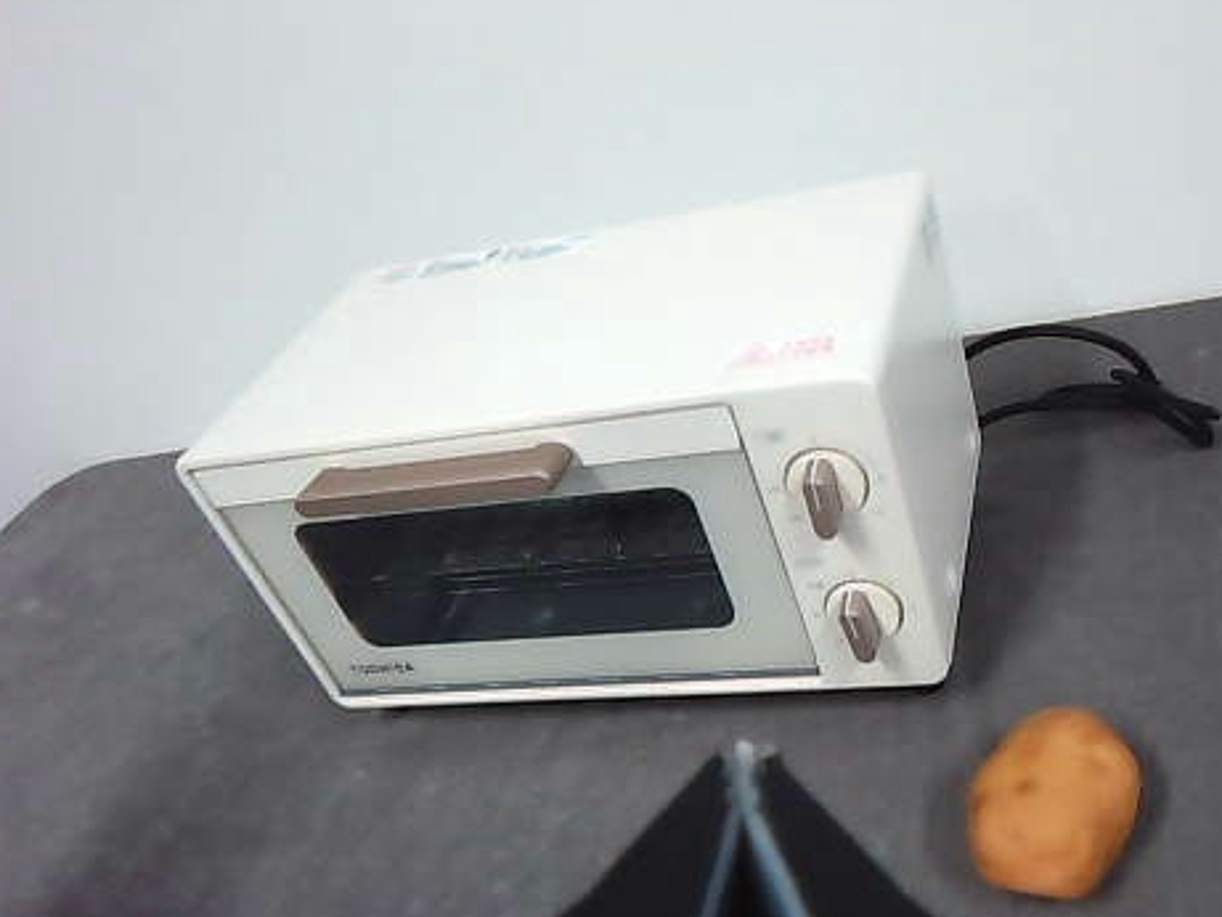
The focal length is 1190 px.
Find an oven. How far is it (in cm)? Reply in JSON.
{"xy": [603, 459], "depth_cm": 53.4}
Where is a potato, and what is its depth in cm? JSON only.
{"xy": [1058, 804], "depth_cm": 47.8}
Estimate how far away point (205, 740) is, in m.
0.743
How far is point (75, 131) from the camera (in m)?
0.895
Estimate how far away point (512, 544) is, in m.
0.596
